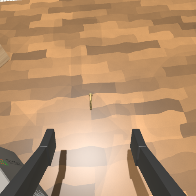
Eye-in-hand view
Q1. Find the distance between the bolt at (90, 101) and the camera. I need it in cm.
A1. 23.4 cm

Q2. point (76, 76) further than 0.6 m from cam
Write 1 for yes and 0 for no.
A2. 0

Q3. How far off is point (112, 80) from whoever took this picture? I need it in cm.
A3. 25.5 cm

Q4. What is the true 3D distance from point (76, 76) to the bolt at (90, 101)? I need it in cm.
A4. 5.0 cm

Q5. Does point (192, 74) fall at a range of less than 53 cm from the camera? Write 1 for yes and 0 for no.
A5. 1

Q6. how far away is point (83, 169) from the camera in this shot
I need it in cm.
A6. 19.6 cm

